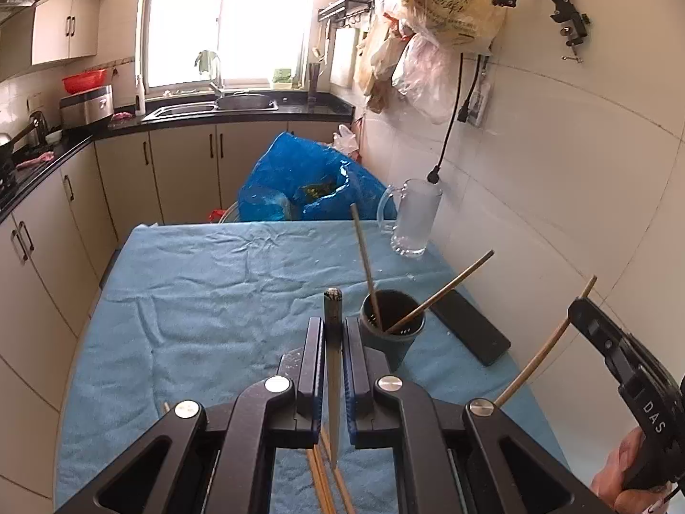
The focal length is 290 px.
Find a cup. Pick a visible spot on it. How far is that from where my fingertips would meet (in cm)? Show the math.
Where the fingertips would meet: at (333, 326), depth ~ 13.1 cm
Cup: at (420, 196), depth ~ 54.4 cm
Ahead = object depth - fingertip depth = 54.4 - 13.1 = 41.3 cm
Right of the fingertips ~ 16.7 cm
Down from the fingertips ~ -13.9 cm
Total distance = sqrt(ahead**2 + right**2 + down**2) = sqrt(41.3**2 + 16.7**2 + (-13.9)**2) = 46.7 cm
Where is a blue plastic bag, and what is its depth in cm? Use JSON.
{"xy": [318, 181], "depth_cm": 93.2}
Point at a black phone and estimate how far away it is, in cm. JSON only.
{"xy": [478, 334], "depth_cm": 44.8}
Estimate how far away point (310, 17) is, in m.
1.47
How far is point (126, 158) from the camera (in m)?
1.23
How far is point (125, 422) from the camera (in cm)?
25.5
